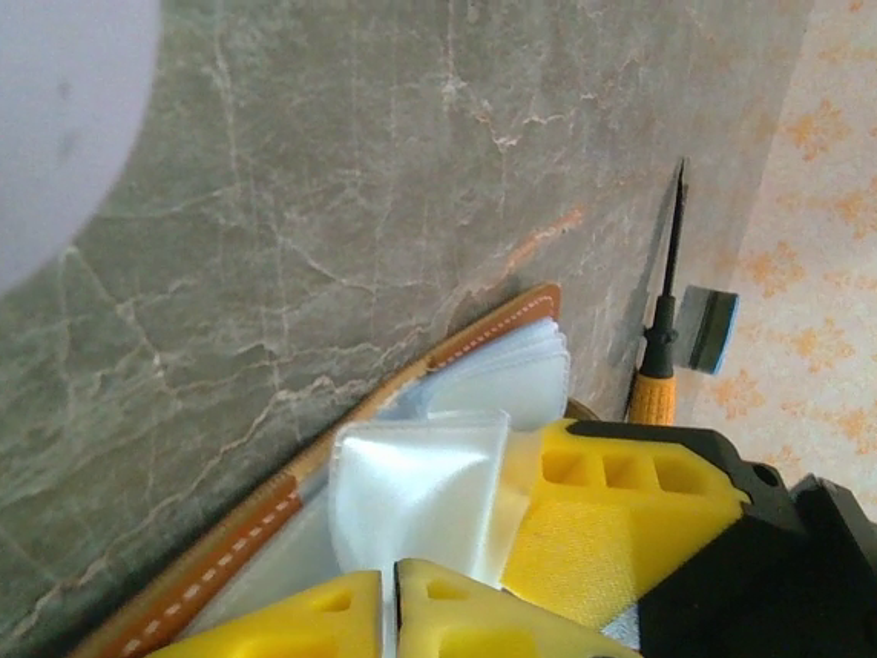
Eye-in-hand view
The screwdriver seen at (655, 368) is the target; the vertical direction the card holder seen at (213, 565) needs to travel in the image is up.
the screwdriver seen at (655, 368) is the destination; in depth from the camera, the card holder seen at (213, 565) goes farther
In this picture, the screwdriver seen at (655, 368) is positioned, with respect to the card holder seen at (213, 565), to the right.
